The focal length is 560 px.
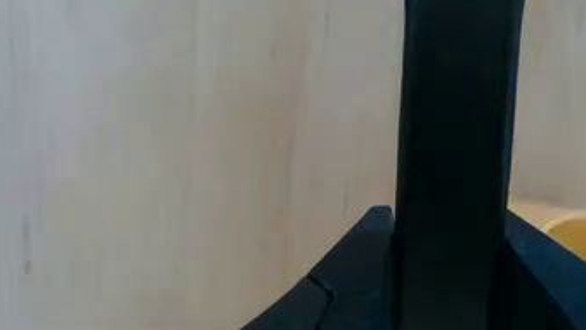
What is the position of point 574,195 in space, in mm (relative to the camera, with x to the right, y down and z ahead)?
(161, 18, 301)

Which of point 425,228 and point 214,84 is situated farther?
point 214,84

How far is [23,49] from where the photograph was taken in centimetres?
24.7

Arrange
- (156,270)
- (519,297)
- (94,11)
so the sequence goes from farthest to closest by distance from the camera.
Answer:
1. (156,270)
2. (94,11)
3. (519,297)

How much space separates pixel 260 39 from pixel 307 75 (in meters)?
0.027

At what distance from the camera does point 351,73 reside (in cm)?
26.9

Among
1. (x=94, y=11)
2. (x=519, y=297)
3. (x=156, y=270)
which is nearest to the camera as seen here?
(x=519, y=297)

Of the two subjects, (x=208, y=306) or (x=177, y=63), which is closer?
(x=177, y=63)

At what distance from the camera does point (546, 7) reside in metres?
0.276

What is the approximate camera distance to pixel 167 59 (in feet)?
0.839

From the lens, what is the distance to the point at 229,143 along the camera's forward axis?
267 mm

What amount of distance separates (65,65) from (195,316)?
0.128 metres

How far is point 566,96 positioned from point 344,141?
0.128 m

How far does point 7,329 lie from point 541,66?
0.284m

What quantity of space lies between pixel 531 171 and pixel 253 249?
15.4cm

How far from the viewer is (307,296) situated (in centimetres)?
7.1

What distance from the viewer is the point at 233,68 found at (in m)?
0.260

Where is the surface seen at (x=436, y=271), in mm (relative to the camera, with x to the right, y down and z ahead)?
(22, 16, 84)

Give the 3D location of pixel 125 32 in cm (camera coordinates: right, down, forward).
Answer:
(-7.0, -5.7, 25.1)

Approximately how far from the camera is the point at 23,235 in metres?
0.263

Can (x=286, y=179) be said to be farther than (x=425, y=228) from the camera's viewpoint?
Yes

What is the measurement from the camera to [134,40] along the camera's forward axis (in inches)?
9.94

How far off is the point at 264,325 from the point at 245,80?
0.206 metres
